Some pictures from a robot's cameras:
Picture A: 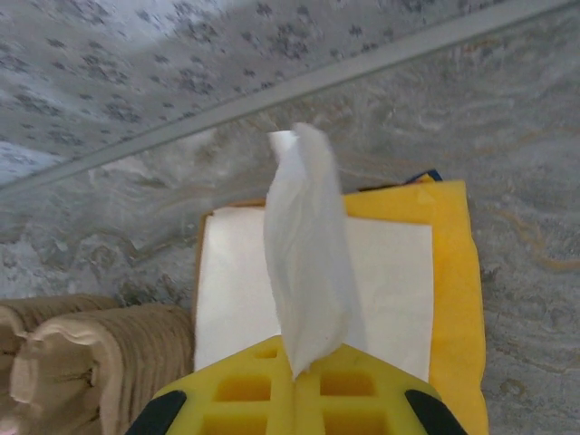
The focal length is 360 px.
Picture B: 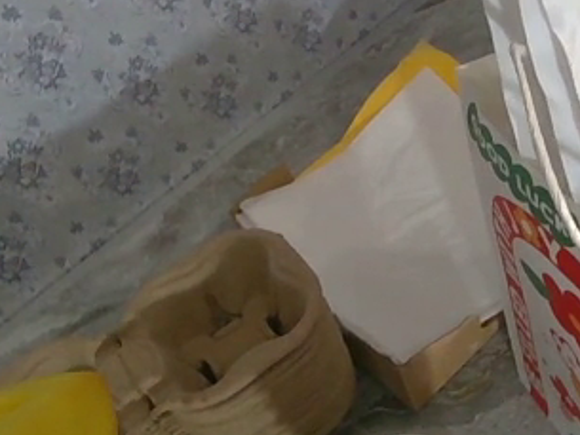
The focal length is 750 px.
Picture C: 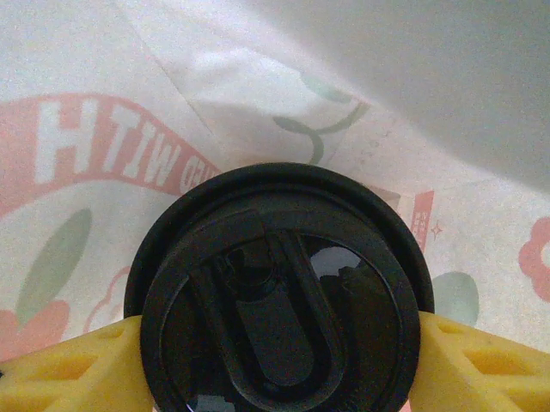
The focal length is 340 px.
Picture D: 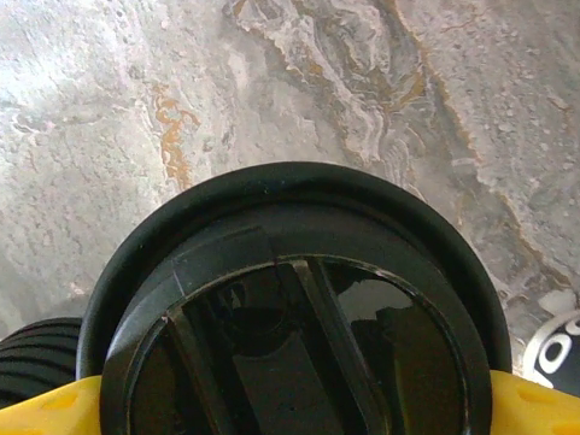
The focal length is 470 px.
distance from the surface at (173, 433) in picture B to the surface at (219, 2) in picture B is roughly 0.408 m
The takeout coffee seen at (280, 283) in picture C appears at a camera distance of 0.079 m.
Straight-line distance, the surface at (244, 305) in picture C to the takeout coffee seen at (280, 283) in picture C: 0.010 m.
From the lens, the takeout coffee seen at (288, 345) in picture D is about 0.080 m away.
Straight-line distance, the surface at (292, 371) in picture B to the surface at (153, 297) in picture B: 0.100 m.
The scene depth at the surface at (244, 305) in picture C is 0.079 m.
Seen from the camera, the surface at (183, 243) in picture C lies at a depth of 0.078 m.
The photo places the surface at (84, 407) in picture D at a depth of 0.078 m.
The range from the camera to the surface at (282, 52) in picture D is 0.224 m.
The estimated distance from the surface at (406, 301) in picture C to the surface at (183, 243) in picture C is 0.055 m.
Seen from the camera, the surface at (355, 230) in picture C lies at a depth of 0.078 m.
